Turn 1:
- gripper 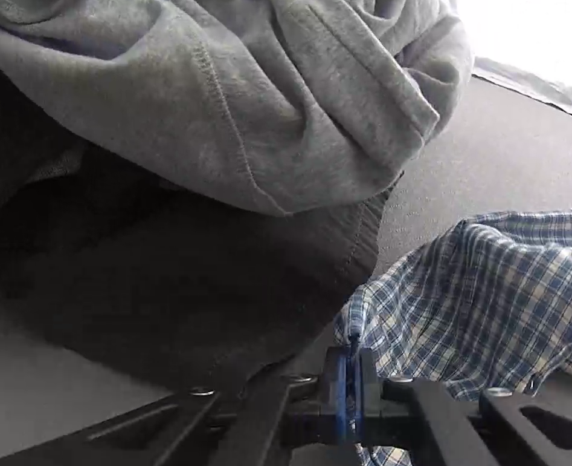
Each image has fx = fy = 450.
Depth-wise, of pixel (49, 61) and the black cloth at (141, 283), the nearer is pixel (49, 61).
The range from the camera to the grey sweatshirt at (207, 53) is 146 millimetres.
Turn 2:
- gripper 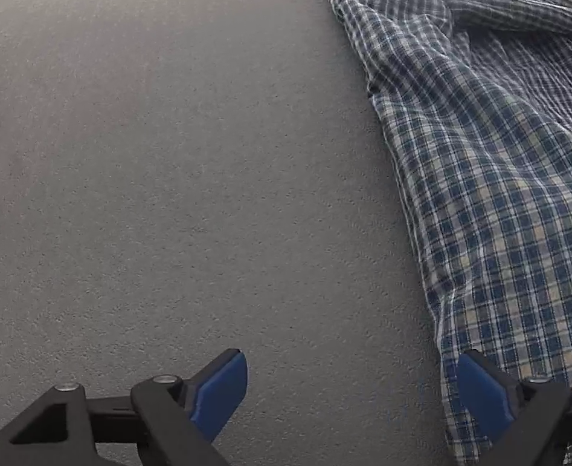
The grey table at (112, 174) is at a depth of 281 millimetres.
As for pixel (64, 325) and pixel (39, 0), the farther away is pixel (39, 0).
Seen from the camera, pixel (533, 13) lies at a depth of 385 millimetres.
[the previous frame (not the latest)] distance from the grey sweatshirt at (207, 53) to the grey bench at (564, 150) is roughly 362 millimetres
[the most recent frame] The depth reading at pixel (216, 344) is 223 millimetres.
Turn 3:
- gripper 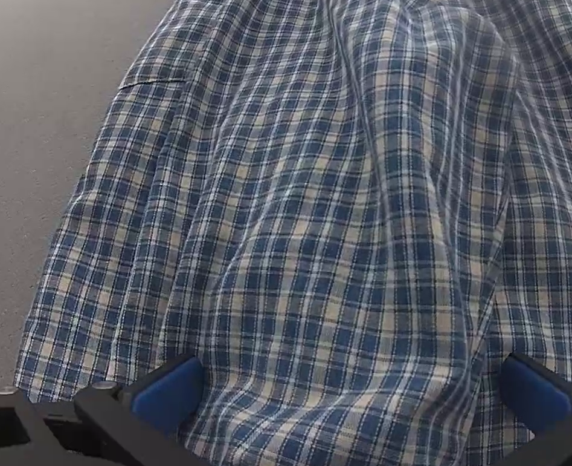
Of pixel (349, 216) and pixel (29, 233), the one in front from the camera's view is pixel (349, 216).
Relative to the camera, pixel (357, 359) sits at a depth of 124 millimetres.
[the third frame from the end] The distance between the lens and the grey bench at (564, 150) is 363 millimetres.
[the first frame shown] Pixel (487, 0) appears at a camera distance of 469 millimetres.
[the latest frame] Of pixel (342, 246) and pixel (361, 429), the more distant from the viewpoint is pixel (342, 246).
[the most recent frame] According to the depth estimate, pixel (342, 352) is 126 millimetres from the camera.
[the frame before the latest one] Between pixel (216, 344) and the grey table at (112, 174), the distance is 136 millimetres.
